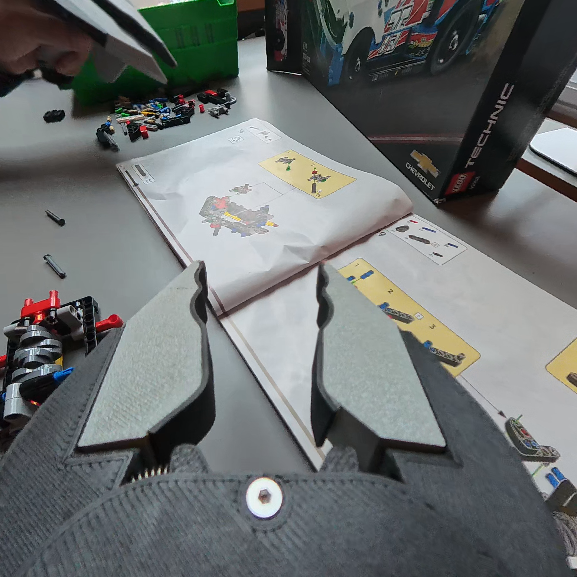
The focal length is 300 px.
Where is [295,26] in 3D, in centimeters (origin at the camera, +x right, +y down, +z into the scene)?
(0.8, -40.3, 46.7)

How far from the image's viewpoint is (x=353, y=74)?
0.365m

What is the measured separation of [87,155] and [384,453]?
1.482 ft

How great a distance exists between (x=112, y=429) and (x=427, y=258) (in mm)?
231

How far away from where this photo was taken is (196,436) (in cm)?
7.1

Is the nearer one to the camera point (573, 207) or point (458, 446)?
point (458, 446)

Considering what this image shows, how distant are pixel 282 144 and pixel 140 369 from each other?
34.3cm

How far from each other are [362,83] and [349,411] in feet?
1.284

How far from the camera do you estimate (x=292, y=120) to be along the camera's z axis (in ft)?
1.316

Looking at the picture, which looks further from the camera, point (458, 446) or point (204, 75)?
point (204, 75)

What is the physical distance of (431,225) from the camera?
26.0 centimetres

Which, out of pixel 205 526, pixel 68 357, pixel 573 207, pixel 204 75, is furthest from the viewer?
pixel 204 75

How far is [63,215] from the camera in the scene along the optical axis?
0.929 feet

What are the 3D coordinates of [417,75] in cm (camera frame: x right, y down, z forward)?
(11.0, -18.5, 27.3)

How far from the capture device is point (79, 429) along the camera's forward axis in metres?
0.060

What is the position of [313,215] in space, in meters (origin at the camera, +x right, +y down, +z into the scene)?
(0.019, -0.061, 0.257)

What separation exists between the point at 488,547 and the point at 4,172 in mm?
510

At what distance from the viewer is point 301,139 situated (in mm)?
369

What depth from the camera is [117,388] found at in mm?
69

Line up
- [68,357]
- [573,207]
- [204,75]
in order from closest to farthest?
[68,357] < [573,207] < [204,75]

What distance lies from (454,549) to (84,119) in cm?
58.6

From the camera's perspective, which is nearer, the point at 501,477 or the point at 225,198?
the point at 501,477

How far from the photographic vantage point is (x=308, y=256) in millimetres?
227
